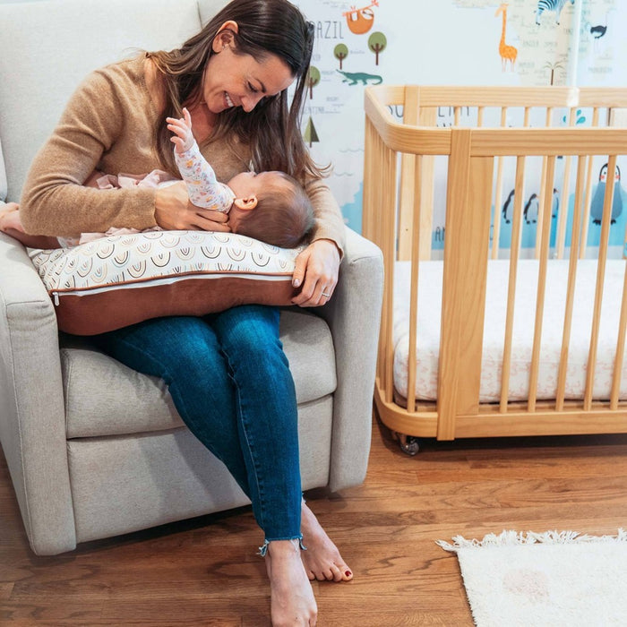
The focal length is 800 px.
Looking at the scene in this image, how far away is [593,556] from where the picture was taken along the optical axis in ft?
5.19

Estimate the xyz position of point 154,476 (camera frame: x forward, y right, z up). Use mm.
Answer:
(1540, -305, -312)

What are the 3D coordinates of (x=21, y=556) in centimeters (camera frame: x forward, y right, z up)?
(161, -58, -49)

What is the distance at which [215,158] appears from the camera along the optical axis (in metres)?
1.65

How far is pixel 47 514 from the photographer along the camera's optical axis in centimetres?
147

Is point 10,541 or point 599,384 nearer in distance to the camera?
point 10,541

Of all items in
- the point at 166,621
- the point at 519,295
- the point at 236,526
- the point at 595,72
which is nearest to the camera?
the point at 166,621

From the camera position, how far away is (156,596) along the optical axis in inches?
58.8

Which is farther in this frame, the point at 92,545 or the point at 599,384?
the point at 599,384

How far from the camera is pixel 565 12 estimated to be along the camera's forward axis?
99.7 inches

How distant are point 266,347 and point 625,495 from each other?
94cm

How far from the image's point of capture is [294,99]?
65.1 inches

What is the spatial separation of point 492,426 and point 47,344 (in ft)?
3.49

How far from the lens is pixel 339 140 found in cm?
260

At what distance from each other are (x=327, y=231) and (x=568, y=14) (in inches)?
56.9

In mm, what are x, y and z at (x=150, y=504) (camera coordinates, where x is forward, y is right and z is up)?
(1562, -316, -372)

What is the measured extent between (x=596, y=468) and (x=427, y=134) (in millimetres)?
896

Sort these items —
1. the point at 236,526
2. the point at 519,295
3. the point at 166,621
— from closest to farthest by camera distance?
the point at 166,621 < the point at 236,526 < the point at 519,295

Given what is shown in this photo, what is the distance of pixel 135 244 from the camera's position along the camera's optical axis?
1.41m

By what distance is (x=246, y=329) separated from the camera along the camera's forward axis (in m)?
1.44

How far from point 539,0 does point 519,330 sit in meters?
1.19

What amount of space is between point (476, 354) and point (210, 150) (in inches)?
30.0

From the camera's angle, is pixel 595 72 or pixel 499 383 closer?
pixel 499 383
